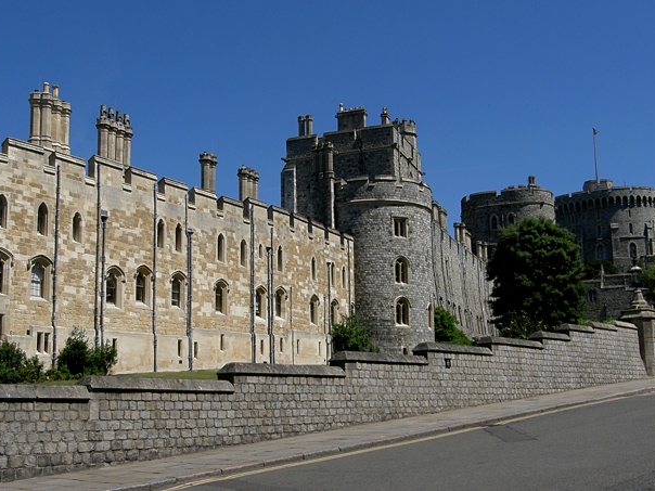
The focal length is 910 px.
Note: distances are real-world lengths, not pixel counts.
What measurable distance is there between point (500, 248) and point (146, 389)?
45.0 m

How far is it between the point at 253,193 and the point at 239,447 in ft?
112

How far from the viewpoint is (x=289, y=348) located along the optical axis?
151 ft

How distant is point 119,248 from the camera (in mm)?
36383

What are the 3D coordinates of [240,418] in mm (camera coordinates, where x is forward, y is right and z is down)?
(15721, -1507, 2997)

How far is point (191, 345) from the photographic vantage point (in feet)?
129

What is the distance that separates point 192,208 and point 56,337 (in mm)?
9993

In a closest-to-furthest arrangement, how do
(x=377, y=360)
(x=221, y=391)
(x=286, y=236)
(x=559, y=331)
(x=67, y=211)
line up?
(x=221, y=391) < (x=377, y=360) < (x=559, y=331) < (x=67, y=211) < (x=286, y=236)

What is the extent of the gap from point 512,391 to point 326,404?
738 centimetres

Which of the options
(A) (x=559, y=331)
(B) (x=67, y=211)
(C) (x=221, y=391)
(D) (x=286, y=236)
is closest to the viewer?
(C) (x=221, y=391)

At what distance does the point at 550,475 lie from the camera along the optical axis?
10.9 m

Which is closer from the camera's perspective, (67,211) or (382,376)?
(382,376)

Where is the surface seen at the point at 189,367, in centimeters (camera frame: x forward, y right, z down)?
(3878, -588, 522)

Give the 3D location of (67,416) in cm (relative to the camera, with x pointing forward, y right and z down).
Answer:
(1294, -368, 243)

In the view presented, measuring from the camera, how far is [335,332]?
1920 inches

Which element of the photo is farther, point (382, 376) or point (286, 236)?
point (286, 236)

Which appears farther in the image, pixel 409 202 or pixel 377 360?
pixel 409 202

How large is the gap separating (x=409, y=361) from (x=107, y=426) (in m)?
8.12

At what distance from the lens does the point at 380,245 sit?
50.7 metres

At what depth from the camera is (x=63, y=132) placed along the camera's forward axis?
1480 inches

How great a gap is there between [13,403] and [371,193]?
39.4m

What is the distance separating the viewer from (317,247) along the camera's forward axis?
160ft

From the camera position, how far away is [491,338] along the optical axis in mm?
22907
